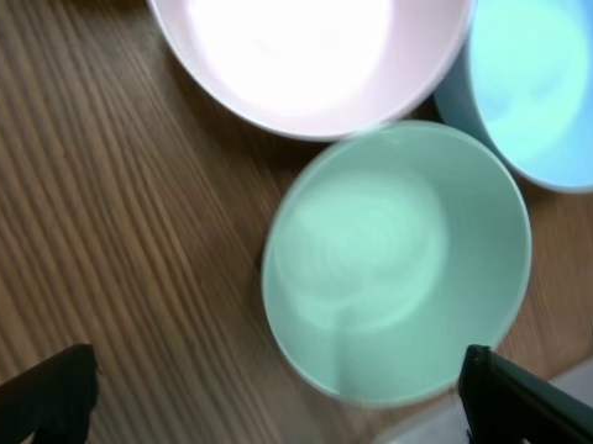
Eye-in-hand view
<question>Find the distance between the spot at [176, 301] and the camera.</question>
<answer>19.1cm</answer>
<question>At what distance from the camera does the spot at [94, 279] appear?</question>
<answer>18.0cm</answer>
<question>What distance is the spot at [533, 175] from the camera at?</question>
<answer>17.6cm</answer>
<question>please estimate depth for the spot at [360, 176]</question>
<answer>20.0cm</answer>
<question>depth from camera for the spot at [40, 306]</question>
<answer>17.6cm</answer>
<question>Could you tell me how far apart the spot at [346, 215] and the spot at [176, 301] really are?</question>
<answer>9.4cm</answer>
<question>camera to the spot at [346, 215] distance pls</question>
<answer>20.5cm</answer>
